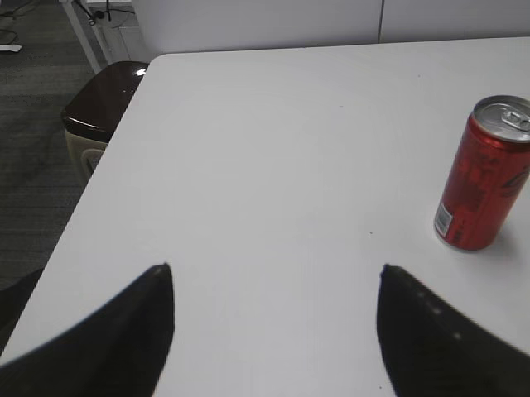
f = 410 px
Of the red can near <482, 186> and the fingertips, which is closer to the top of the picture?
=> The red can near <482, 186> is nearer the top of the picture than the fingertips.
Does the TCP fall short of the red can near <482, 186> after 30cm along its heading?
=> no
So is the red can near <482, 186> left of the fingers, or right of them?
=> I'd say right.
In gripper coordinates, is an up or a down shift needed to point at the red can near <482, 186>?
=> Move the gripper down.
